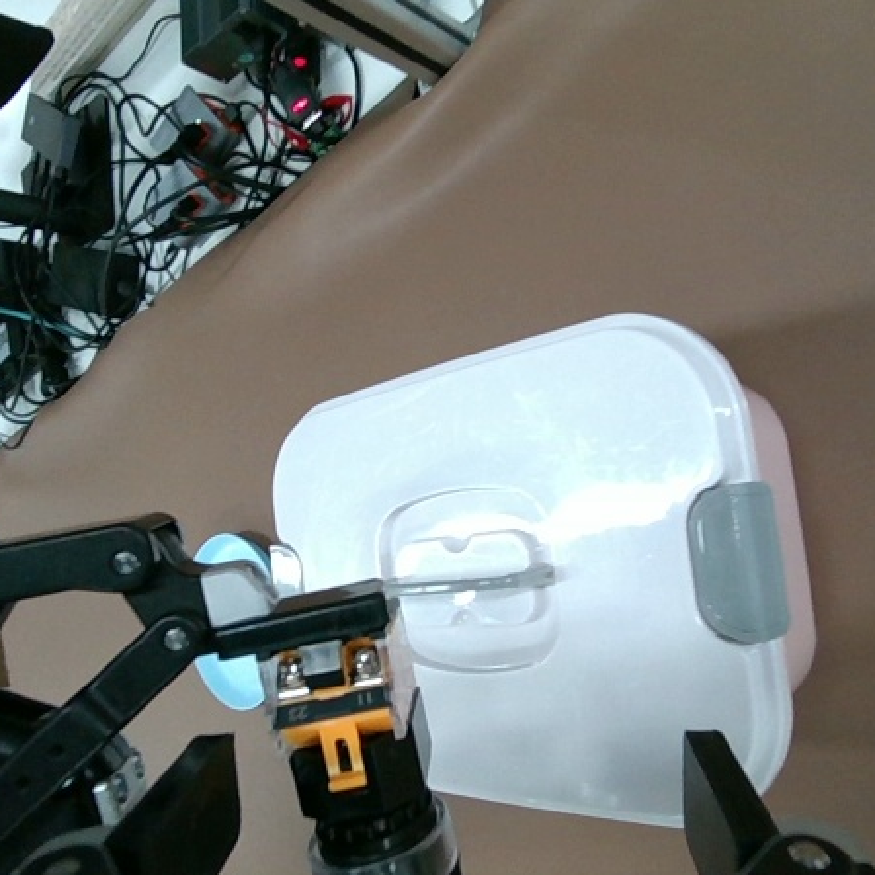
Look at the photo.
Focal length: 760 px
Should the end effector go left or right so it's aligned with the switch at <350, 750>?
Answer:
Left
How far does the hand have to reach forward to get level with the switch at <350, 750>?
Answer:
0.8 cm
